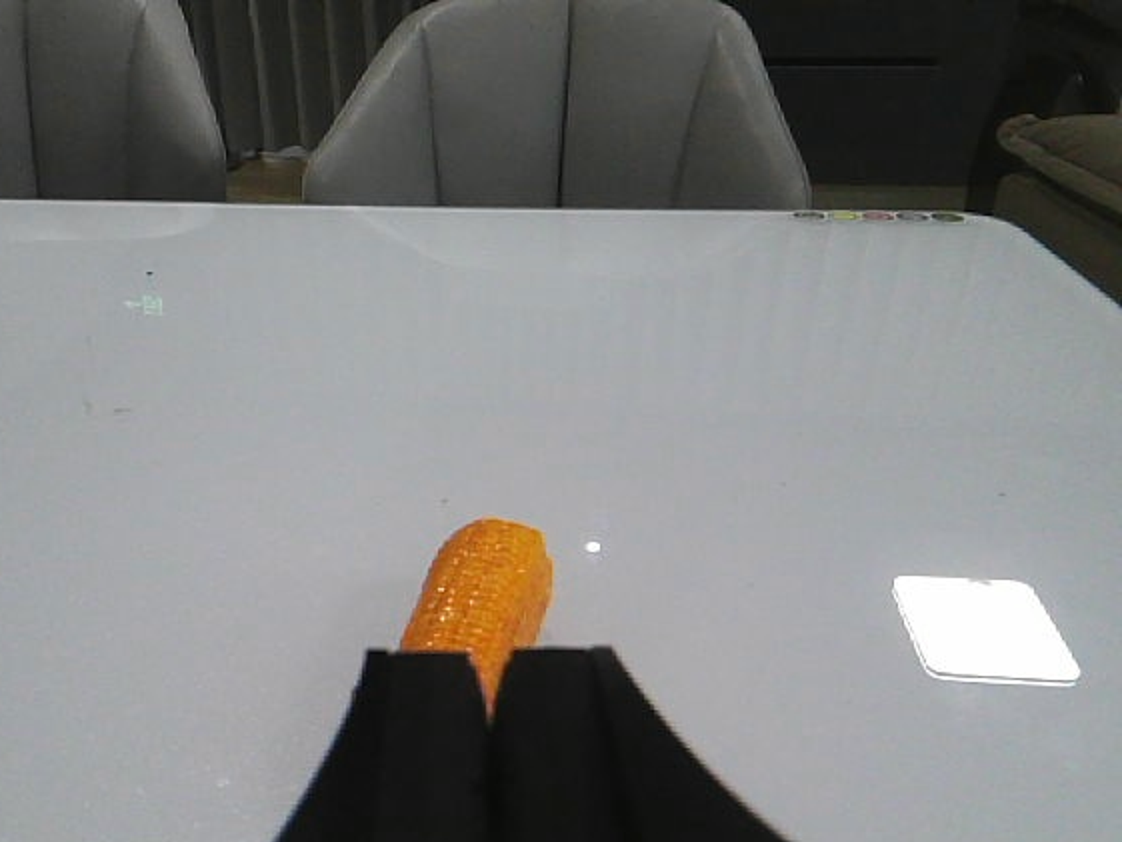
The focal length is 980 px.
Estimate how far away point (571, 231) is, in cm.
78.3
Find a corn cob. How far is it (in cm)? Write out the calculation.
Position in the image: (489, 585)
Endpoints: (431, 567), (537, 634)
Apparent size = sqrt((537 - 431)^2 + (634 - 567)^2) = 125 px
Real size ≈ 4.3 cm
Distance from the camera = focal length * real size / apparent size = 980 * 4.3 / 125 = 33.7 cm
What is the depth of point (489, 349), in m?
0.60
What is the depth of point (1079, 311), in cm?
64.3
